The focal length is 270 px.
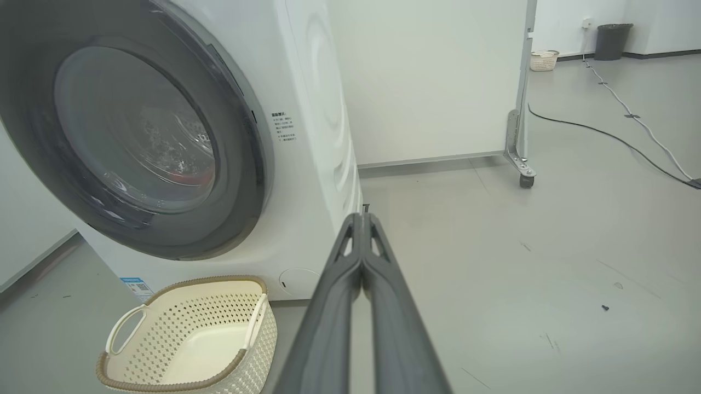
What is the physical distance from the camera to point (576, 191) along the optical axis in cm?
82.3

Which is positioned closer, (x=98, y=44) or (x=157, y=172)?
(x=98, y=44)

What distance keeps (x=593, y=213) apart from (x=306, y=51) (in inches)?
33.63

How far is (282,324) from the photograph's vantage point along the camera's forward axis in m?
0.605

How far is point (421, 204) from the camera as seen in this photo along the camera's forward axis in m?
0.902

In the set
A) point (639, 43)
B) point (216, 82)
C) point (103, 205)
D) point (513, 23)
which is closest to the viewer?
point (216, 82)

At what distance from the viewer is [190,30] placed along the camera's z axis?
1.017 ft

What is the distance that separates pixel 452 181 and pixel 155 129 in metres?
0.891

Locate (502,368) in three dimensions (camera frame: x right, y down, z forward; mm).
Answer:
(266, 302, 460)

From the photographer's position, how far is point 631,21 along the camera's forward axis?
6.467ft

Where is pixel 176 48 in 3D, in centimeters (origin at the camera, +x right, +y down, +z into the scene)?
(-21.1, -17.9, 32.1)

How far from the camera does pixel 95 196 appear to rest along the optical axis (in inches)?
19.08

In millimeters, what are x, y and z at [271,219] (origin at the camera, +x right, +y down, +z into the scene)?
(-144, 44, 497)

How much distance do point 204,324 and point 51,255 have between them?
91.9 centimetres

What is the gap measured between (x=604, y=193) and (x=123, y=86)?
1.203m

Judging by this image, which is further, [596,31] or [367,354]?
[596,31]

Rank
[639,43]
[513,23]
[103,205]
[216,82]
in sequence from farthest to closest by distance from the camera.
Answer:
1. [639,43]
2. [513,23]
3. [103,205]
4. [216,82]

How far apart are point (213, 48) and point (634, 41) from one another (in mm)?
3146

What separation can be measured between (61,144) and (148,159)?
13.2 cm

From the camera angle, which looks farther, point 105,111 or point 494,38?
point 494,38

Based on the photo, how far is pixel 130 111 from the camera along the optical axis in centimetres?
44.9

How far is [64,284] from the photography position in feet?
2.827

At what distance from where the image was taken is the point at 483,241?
72.0 cm
